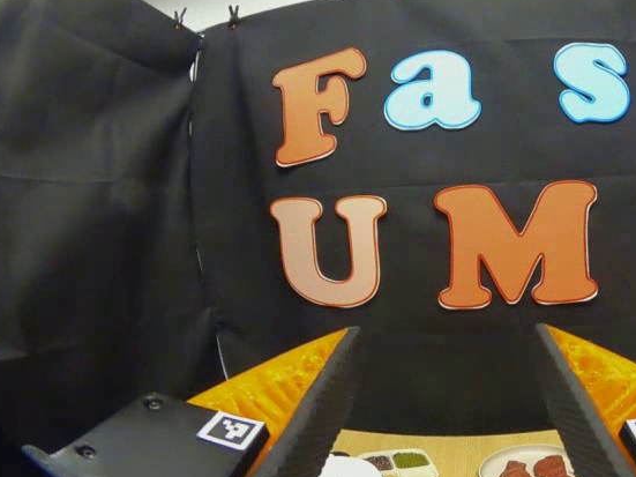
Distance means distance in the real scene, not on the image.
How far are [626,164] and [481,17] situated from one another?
0.549 m

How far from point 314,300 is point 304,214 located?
25.3cm

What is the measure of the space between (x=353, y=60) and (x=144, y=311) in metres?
0.946

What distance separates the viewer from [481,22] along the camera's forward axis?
693 millimetres

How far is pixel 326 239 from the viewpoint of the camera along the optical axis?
926mm

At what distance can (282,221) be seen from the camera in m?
1.000

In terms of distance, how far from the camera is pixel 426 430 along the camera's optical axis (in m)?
0.823

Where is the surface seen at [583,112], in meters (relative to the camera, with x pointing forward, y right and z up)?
(0.576, 0.540, 0.292)

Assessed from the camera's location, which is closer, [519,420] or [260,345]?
[519,420]

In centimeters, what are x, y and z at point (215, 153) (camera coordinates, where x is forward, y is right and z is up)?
(109.5, -33.1, 27.9)

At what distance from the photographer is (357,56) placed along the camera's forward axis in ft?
2.875

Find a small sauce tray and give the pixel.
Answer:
(399,464)

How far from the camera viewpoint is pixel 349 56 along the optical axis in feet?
2.915

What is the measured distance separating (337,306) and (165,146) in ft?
2.378

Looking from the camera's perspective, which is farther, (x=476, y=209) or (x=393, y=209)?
(x=393, y=209)

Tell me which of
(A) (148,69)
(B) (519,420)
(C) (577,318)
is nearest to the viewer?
(C) (577,318)

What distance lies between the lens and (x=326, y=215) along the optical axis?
0.924 metres

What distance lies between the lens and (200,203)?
113.2 cm
